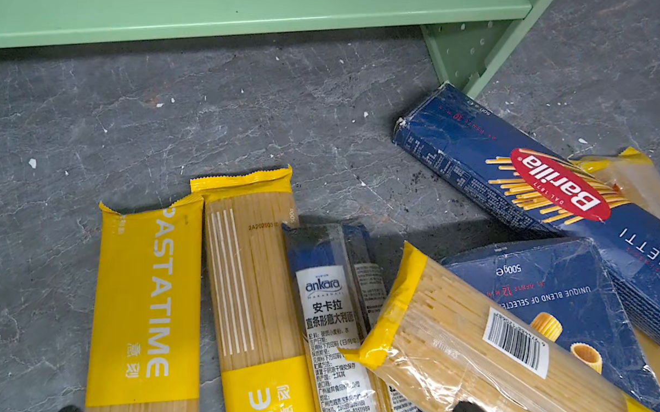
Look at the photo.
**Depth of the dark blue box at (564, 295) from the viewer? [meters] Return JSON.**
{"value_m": 0.294}

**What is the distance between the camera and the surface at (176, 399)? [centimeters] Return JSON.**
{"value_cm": 24.1}

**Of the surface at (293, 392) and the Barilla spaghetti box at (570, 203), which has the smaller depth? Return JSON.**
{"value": "surface at (293, 392)"}

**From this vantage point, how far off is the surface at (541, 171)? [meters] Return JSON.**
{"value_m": 0.346}

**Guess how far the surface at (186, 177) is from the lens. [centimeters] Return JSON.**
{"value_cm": 33.6}

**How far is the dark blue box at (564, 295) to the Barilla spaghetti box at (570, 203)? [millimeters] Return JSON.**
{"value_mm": 79}

